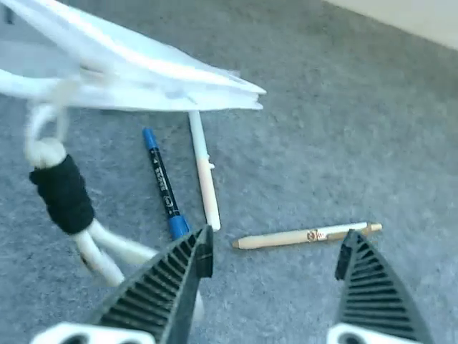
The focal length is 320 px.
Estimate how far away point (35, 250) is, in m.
0.268
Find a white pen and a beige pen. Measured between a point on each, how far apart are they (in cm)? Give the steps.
White pen: at (202, 172), depth ~ 30.8 cm
Beige pen: at (308, 234), depth ~ 29.7 cm
Offset in the image plane ~ 11.4 cm
Depth offset = 30.8 - 29.7 = 1.1 cm
Distance = sqrt(offset in the image plane**2 + depth offset**2) = sqrt(11.4**2 + 1.1**2) = 11.5 cm
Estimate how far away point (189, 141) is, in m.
0.329
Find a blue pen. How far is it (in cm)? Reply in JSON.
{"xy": [161, 183], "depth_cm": 30.0}
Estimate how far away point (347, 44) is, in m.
0.413
